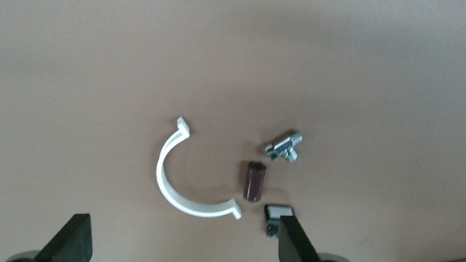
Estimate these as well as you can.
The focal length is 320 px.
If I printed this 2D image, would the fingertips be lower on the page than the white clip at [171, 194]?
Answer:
Yes.
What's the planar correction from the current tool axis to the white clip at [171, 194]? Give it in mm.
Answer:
Move 46 mm left and 107 mm down.
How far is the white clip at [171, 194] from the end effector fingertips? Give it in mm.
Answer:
378 mm, roughly.
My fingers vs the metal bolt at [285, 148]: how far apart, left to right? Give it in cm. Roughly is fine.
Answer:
Approximately 13 cm right.
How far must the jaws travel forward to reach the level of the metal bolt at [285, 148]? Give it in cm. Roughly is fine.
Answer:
It's 33 cm.
